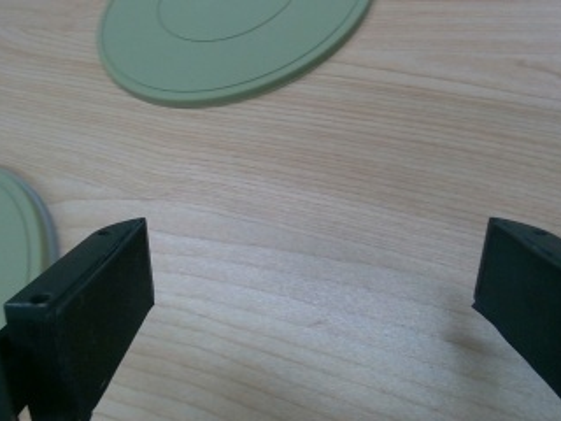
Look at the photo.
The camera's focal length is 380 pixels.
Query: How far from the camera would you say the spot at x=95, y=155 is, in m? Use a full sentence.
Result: The spot at x=95, y=155 has a depth from the camera of 0.18 m.
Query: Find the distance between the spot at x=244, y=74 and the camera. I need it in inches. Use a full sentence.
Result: The distance from the camera to the spot at x=244, y=74 is 7 in.
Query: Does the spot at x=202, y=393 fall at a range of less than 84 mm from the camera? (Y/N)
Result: N.
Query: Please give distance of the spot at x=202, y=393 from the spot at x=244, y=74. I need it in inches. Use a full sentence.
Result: Taking depth into account, the spot at x=202, y=393 and the spot at x=244, y=74 are 5 in apart.
